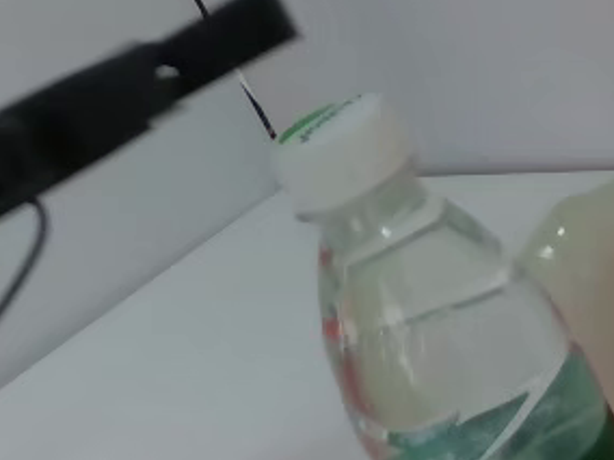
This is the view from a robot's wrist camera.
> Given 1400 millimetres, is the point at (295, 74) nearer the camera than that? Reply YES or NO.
YES
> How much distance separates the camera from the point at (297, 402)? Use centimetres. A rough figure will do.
That's 65 centimetres.
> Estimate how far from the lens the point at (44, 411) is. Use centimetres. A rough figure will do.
81 centimetres, roughly.
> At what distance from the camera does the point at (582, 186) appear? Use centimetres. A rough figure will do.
The point at (582, 186) sits about 71 centimetres away.
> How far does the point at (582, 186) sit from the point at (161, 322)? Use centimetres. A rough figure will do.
My estimate is 29 centimetres.
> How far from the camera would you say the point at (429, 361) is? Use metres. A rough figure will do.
Approximately 0.32 metres.
